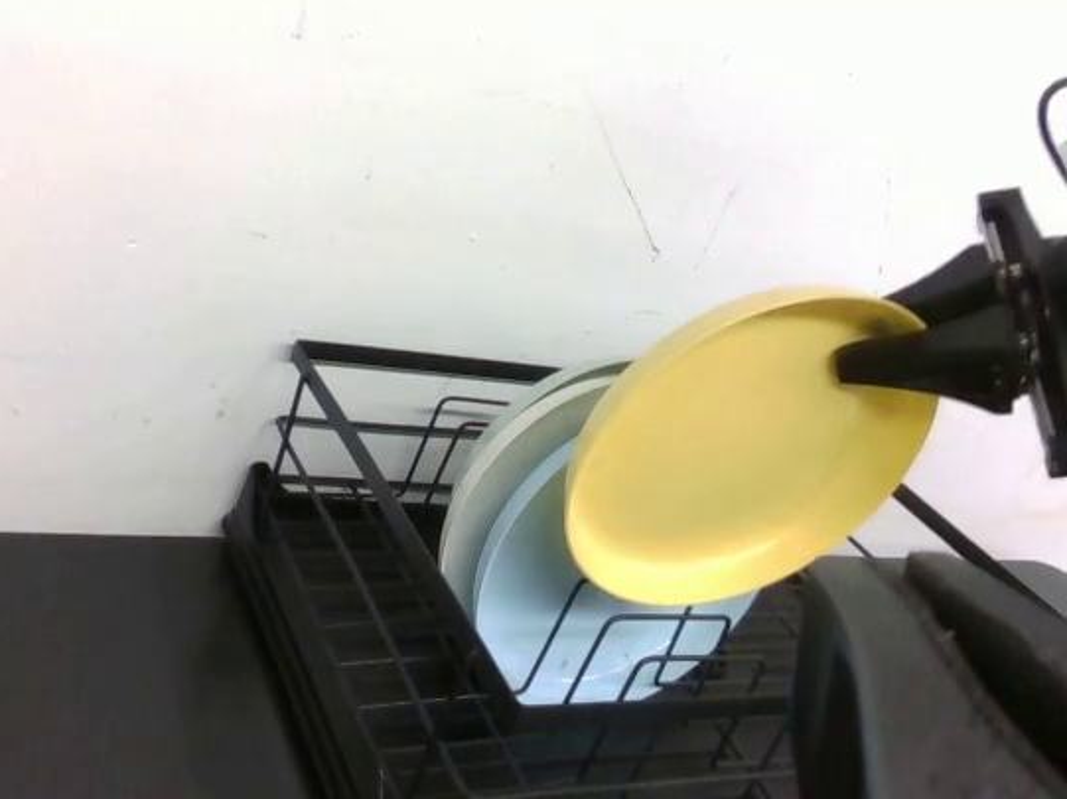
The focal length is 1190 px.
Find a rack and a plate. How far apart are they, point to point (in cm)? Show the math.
Rack: pixel (407, 709), depth: about 62.8 cm
Plate: pixel (726, 462), depth: about 58.6 cm
Difference in the image plane: about 20.7 cm
Depth difference = 62.8 - 58.6 = 4.2 cm
Straight-line distance = sqrt(difference in the image plane^2 + depth difference^2) = sqrt(20.7^2 + 4.2^2) = 21.1 cm
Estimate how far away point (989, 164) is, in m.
0.837
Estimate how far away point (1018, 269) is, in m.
0.523
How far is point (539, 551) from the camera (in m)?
0.623
